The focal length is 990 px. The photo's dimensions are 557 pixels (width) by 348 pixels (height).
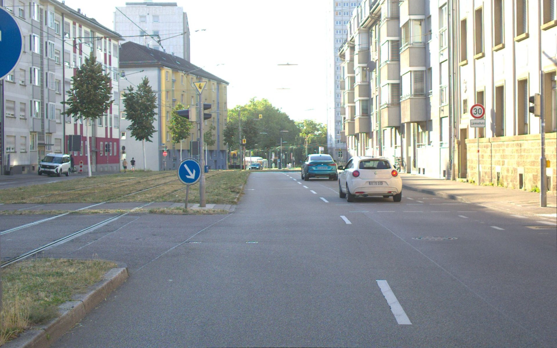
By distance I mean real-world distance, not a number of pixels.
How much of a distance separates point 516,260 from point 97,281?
20.8ft

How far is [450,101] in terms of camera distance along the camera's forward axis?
4862 cm

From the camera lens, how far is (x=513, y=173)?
3641 centimetres

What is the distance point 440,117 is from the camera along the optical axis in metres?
51.9

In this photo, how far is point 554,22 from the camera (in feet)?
103

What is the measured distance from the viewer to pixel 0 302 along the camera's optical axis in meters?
9.34

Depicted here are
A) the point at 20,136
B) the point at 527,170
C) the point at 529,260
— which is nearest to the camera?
the point at 529,260

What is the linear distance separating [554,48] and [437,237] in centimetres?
1605

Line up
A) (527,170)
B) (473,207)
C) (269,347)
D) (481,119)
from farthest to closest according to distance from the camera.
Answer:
(481,119)
(527,170)
(473,207)
(269,347)

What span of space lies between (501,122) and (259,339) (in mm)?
31922

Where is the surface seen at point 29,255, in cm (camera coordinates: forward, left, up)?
(1419, 354, -120)

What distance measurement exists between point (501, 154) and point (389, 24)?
29059mm

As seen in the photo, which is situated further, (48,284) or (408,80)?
(408,80)

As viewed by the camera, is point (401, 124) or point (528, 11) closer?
point (528, 11)

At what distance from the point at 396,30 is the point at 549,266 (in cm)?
5088

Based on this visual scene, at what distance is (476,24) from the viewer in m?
42.6

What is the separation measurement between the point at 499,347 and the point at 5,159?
7129cm

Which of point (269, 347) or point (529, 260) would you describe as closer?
point (269, 347)

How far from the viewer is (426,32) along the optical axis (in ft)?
186

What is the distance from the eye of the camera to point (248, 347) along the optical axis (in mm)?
7738

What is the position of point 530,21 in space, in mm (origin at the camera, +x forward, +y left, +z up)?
(34798, -8874, 5187)

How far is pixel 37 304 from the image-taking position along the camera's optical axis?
8.70m

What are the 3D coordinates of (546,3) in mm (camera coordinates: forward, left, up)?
(32038, -8716, 5348)
